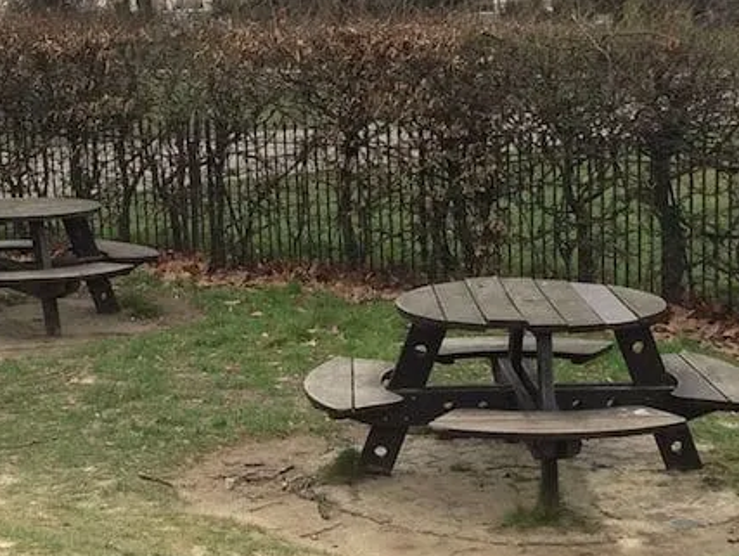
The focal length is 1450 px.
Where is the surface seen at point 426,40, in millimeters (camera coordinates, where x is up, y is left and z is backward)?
(1629, -392, -9927)

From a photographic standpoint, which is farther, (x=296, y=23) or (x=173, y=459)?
(x=296, y=23)

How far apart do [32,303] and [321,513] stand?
5.07m

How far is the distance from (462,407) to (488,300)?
458mm

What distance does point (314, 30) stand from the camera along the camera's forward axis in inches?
420

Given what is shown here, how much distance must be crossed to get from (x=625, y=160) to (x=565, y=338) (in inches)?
105

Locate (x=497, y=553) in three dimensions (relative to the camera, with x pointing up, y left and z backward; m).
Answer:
(-0.99, -0.46, -5.23)

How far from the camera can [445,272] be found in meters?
10.2

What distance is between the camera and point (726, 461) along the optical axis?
20.8 ft

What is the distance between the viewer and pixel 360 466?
6.04 m

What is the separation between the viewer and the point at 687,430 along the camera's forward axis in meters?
6.03

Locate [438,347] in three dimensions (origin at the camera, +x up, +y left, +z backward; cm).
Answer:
(-28, -28, -587)

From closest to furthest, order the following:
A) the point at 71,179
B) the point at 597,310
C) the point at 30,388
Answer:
the point at 597,310, the point at 30,388, the point at 71,179

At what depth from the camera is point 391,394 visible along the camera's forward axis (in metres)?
5.85

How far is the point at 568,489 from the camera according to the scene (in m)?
5.90

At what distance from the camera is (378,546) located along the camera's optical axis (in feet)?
17.3

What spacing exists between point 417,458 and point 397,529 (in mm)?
892

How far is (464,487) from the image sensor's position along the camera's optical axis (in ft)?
19.5

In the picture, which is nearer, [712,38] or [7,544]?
[7,544]

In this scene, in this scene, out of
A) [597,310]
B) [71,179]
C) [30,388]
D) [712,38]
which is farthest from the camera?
[71,179]

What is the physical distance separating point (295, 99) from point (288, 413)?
391 cm

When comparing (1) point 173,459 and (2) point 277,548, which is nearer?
(2) point 277,548

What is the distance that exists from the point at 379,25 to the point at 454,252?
5.73 feet
